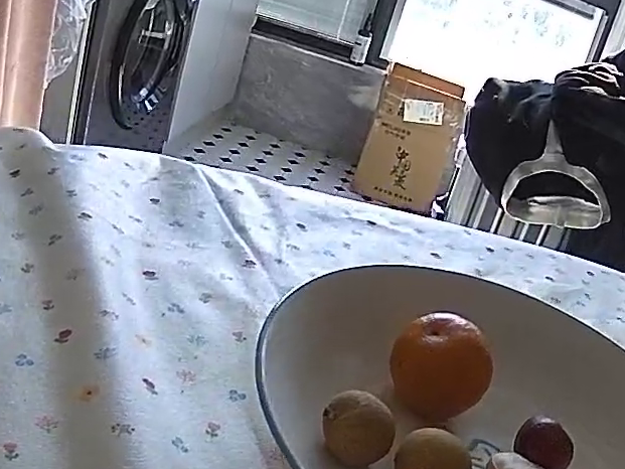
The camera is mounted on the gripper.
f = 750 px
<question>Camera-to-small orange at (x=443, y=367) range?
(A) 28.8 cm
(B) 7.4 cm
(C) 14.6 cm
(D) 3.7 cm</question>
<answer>(A)</answer>
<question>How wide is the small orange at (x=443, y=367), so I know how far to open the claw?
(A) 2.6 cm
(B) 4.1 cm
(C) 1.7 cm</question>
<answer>(B)</answer>
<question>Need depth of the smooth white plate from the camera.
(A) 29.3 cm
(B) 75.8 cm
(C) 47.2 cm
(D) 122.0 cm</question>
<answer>(A)</answer>
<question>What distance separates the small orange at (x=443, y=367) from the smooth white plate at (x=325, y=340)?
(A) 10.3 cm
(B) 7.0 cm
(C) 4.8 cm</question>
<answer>(C)</answer>
